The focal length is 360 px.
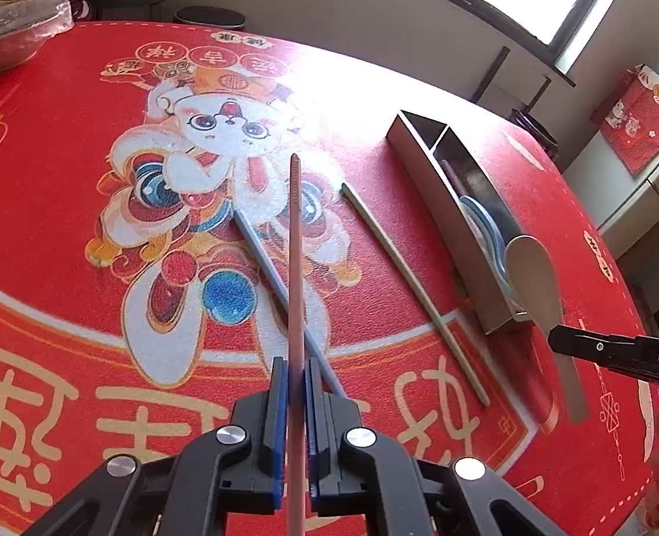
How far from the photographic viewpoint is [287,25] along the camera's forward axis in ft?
3.511

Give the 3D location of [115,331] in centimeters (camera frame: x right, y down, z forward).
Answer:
(-12.2, 3.7, 17.6)

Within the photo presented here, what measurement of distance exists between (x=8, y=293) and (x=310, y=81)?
1.438ft

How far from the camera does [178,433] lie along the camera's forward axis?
6.26 inches

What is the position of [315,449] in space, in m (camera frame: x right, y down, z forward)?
(-0.002, 0.043, 0.077)

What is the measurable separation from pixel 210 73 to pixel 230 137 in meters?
0.146

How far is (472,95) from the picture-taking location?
143.8 cm

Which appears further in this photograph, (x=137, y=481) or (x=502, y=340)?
(x=502, y=340)

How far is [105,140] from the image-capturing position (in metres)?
0.254

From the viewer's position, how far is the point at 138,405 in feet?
0.520

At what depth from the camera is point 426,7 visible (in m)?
1.069

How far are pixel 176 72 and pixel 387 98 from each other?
0.311m

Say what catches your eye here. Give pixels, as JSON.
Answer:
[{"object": "pink chopstick", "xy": [295, 261]}]

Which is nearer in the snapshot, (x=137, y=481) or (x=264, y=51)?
(x=137, y=481)

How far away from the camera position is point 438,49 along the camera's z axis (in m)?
1.230

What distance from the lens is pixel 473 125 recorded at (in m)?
0.594

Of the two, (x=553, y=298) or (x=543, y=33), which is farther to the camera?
(x=543, y=33)
